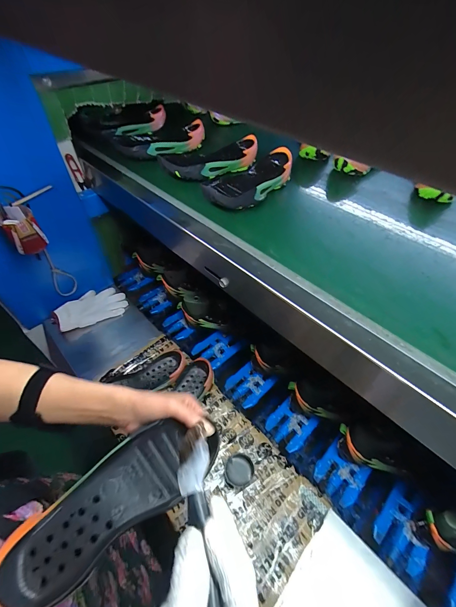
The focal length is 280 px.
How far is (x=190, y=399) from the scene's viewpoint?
0.389 m

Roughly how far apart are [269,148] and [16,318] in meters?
0.824

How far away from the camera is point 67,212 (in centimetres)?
76.2

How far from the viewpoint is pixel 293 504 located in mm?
543

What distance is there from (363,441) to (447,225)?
1.584ft

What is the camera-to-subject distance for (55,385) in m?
0.366

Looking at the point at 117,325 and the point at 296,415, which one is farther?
the point at 117,325

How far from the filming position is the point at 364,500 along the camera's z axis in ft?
2.463

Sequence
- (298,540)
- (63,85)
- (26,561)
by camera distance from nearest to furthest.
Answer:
(26,561) → (298,540) → (63,85)

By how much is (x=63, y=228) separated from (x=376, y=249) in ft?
2.586

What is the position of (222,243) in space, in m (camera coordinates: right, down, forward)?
(-0.009, -0.100, 0.468)

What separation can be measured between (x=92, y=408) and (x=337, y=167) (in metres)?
0.684

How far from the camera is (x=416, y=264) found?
46.1cm

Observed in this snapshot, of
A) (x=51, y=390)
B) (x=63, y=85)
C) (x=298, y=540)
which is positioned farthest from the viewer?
(x=63, y=85)

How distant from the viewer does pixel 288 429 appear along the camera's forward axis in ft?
2.177

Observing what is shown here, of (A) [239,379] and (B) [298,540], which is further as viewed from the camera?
(A) [239,379]

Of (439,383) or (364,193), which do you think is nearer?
(439,383)

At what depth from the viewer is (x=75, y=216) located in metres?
0.774

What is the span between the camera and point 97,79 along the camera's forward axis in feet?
2.019

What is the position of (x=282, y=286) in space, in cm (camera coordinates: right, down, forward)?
(8.0, -2.5, 40.8)

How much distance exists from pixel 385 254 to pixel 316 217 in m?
0.146

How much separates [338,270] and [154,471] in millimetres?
415

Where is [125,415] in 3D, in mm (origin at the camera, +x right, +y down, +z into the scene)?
(-133, 145, 361)
